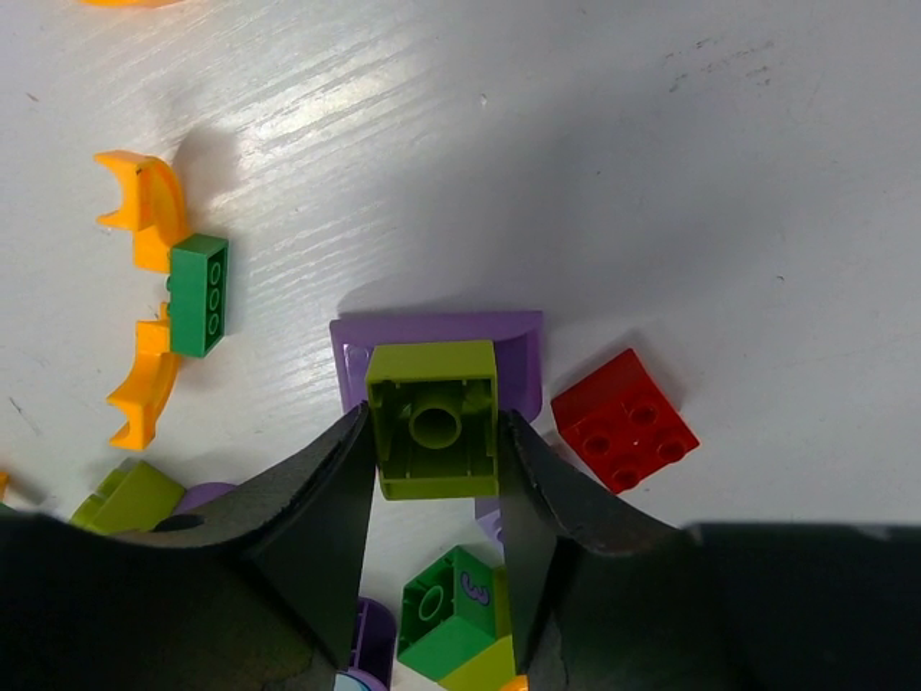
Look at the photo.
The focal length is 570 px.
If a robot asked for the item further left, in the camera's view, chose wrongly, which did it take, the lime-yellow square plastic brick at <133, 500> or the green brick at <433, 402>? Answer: the green brick
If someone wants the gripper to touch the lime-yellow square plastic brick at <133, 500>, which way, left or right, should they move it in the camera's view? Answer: left
